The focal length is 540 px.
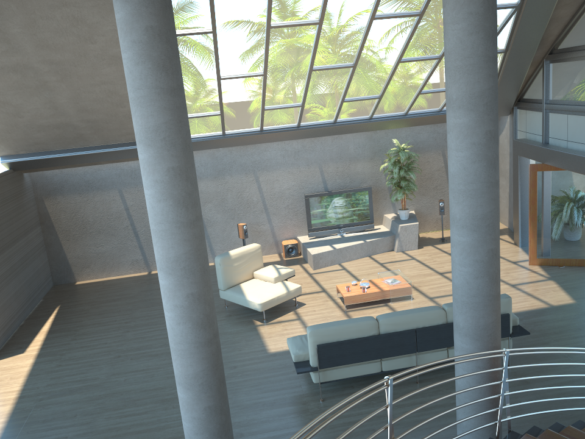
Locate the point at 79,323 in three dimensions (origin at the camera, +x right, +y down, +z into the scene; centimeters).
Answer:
(-387, 189, 988)

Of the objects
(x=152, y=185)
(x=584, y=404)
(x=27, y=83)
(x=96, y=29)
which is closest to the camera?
(x=152, y=185)

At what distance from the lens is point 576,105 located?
8.96 meters

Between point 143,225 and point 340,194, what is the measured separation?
452 cm

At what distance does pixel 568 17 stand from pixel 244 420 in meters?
7.98

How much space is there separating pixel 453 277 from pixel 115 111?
7.05 metres

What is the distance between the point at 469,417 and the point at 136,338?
636 cm

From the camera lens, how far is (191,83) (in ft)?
29.0

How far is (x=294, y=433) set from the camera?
607cm

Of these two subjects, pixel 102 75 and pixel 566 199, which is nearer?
pixel 102 75

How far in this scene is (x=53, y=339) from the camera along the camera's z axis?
30.4ft

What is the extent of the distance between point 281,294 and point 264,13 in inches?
177

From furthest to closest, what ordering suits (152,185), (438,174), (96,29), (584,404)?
(438,174)
(96,29)
(584,404)
(152,185)

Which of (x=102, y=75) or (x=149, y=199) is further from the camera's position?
(x=102, y=75)

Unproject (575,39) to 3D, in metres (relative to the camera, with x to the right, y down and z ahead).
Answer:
(4.71, -2.99, 8.92)

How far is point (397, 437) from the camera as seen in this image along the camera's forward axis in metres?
3.08

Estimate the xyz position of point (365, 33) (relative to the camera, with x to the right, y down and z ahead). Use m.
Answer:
(1.12, -2.82, 8.19)

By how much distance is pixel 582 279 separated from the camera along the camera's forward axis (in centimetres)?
948

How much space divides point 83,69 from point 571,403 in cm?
785

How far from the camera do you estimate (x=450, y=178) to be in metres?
4.23

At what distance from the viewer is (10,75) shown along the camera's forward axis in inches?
313

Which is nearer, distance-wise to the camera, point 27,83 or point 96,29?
point 96,29

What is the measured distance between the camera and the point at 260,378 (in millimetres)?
7321
